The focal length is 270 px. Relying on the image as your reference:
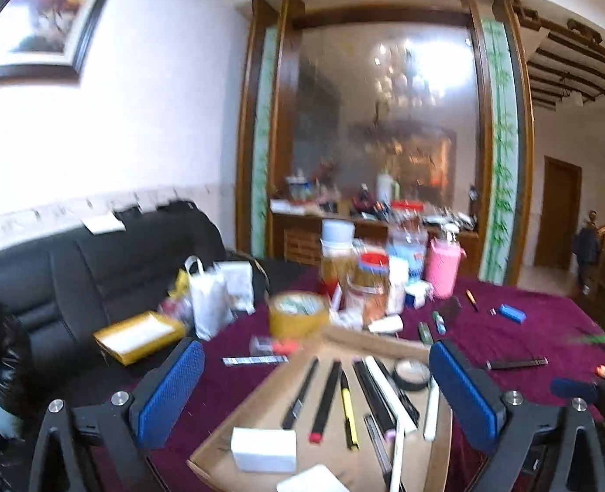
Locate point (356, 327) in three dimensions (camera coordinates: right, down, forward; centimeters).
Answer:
(9.3, 14.1, 44.3)

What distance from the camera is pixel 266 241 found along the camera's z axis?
5.675ft

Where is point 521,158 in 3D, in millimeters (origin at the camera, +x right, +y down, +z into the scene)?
(1183, -500, 1044)

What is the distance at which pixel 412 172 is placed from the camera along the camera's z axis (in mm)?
1396

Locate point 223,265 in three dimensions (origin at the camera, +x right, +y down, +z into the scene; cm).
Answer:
(-36.4, 8.7, 120.0)

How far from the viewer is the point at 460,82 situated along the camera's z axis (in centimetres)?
114.2

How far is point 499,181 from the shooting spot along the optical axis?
1.17 m

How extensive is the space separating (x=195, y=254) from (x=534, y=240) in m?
5.03

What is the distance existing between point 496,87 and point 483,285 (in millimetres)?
1233

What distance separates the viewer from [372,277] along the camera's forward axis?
451 mm

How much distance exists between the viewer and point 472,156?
122.1 centimetres

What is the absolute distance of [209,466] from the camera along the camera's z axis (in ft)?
0.59

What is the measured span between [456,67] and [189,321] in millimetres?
1914

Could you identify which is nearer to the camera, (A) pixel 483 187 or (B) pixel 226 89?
(A) pixel 483 187

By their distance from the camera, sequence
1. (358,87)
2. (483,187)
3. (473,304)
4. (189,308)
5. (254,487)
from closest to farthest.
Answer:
(254,487)
(473,304)
(189,308)
(483,187)
(358,87)

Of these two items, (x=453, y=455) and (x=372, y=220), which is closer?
(x=453, y=455)

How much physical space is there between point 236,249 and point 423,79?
1637mm

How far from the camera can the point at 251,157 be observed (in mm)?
1742

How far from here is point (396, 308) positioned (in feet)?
1.73

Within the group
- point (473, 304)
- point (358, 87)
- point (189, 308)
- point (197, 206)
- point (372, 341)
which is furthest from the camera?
point (197, 206)

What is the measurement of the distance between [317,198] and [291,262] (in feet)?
1.35

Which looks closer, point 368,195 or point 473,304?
point 473,304

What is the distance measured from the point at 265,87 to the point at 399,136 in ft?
3.11
